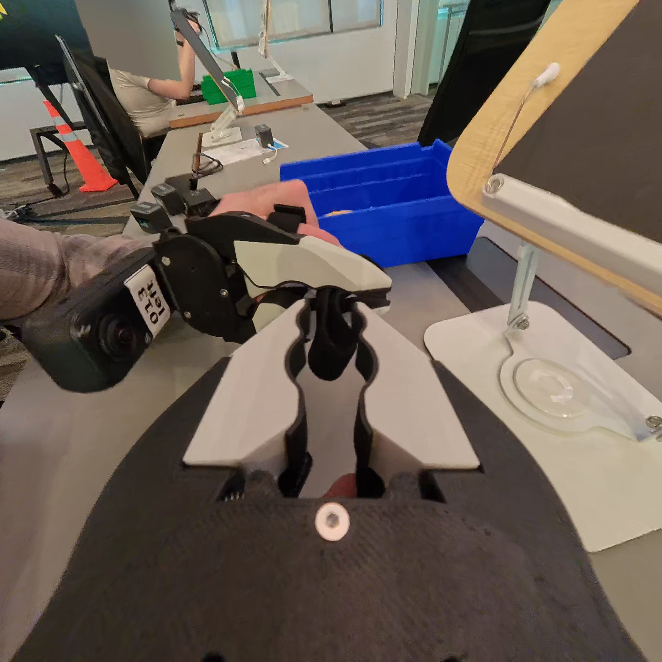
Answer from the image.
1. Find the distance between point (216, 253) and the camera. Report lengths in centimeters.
About 16.8cm from the camera.
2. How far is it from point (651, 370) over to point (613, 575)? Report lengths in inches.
I get 8.1in.
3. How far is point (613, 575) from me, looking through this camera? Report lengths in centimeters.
Point (613, 575) sits about 18.8cm away.
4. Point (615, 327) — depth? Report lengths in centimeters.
About 31.8cm from the camera.
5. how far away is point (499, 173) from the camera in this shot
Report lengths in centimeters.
Estimated at 20.4cm.
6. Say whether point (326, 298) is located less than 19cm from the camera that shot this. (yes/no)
Yes.
